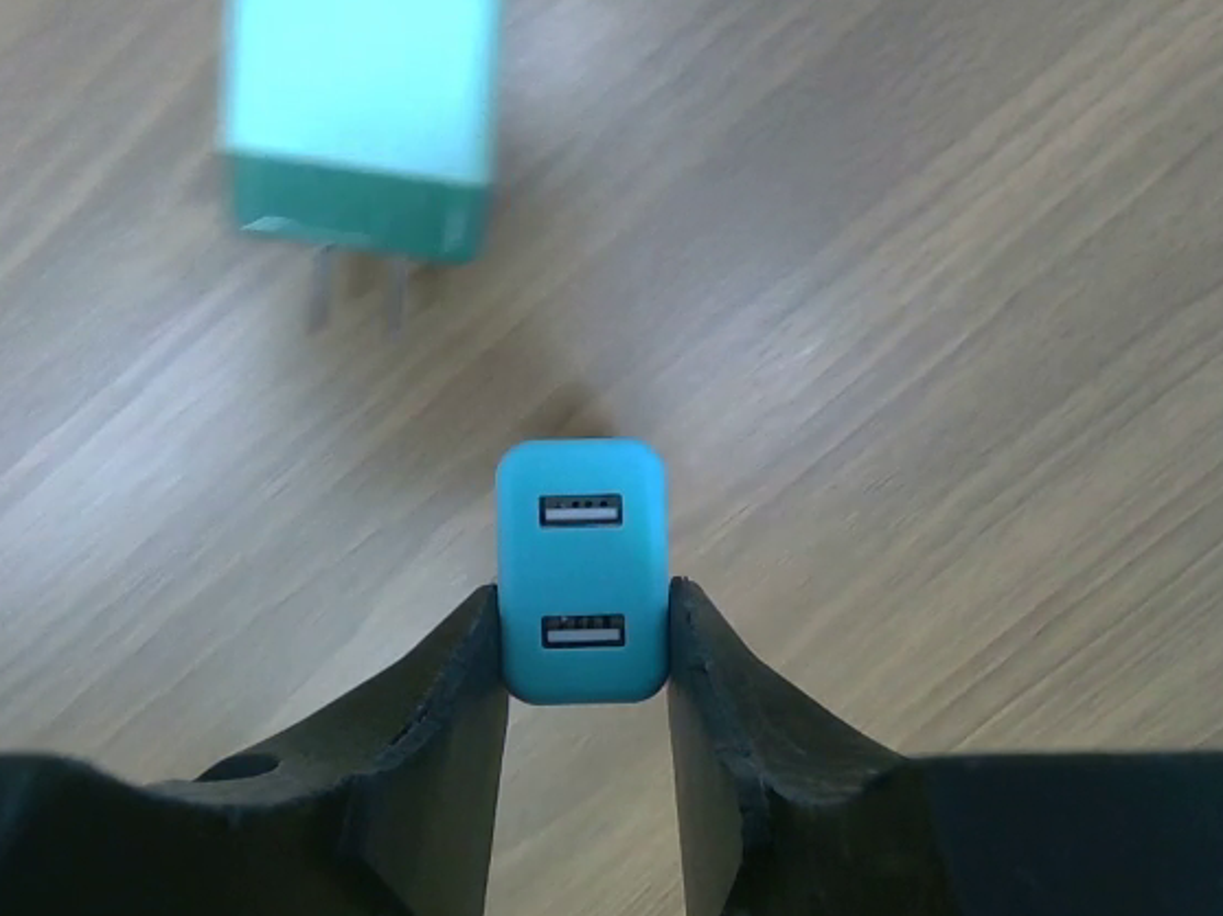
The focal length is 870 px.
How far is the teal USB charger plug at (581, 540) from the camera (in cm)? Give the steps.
Real size: about 3.9 cm
Edge pixels: (579, 442), (586, 702)
Apparent size = sqrt((586 - 579)^2 + (702 - 442)^2) = 260 px
Depth = focal length * real size / apparent size = 870 * 3.9 / 260 = 13.1 cm
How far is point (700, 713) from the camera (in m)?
0.101
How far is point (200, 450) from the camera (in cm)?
17.5
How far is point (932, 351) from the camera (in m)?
0.201
